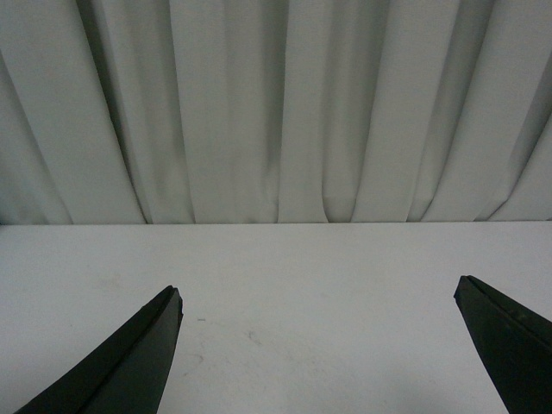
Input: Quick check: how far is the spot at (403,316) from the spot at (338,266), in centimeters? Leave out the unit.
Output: 11.9
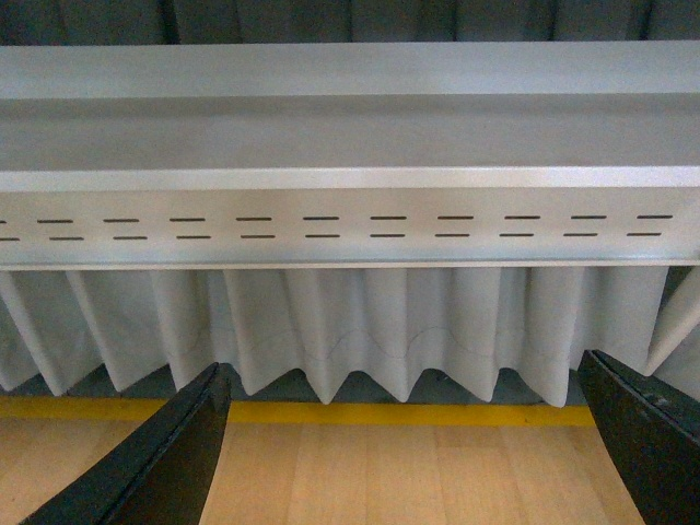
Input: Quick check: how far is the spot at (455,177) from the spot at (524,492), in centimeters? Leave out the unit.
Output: 51.8
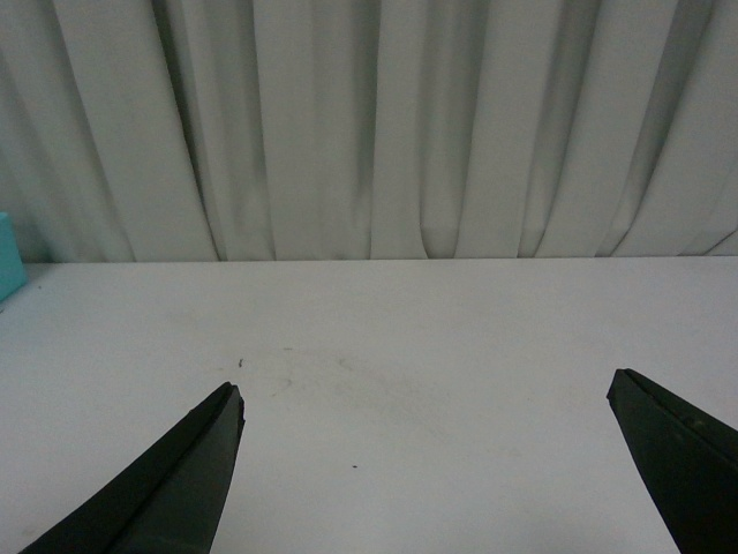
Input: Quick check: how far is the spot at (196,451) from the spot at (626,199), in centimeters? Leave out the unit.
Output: 63.3
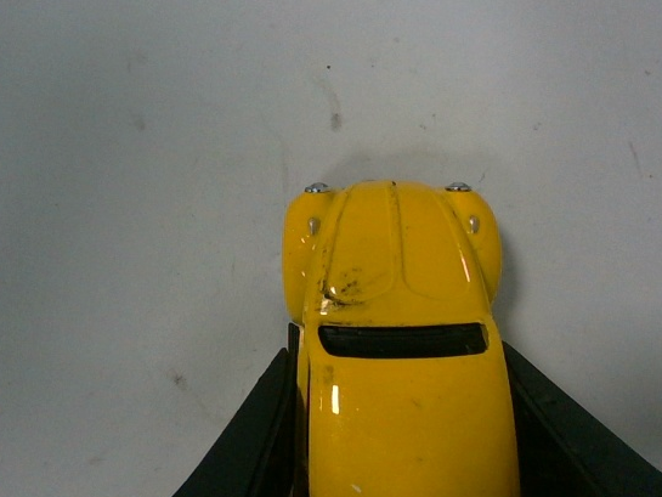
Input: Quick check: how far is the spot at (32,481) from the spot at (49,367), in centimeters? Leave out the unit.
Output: 2.6
